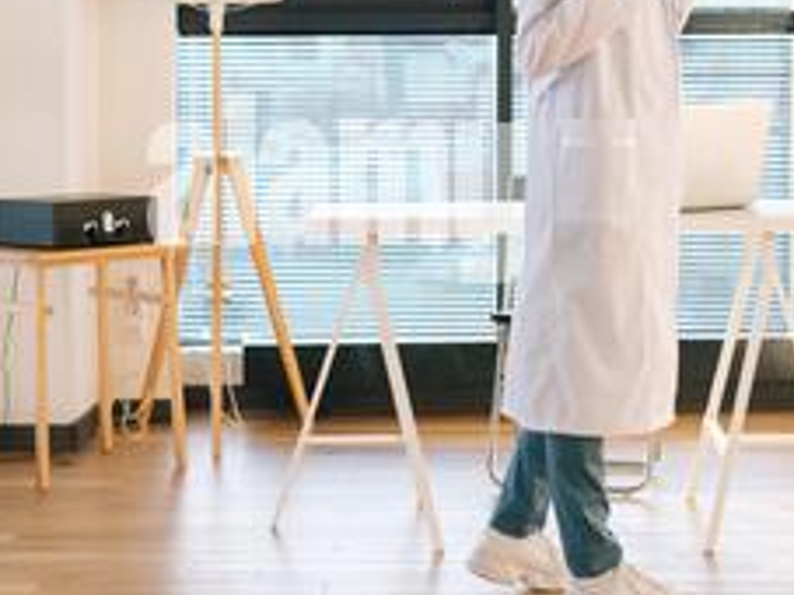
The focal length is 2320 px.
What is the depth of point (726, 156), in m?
5.055
